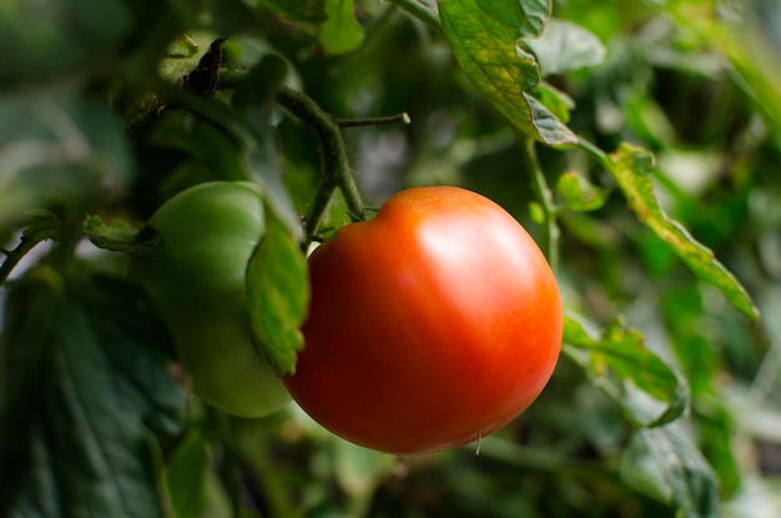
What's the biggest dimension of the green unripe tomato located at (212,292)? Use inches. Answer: 2.5
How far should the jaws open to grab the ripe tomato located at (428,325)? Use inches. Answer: 2.8
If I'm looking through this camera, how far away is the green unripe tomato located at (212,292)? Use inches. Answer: 13.1
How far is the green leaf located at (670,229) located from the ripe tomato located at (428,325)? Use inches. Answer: 4.4
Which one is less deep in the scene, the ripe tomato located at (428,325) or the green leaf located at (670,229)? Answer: ripe tomato
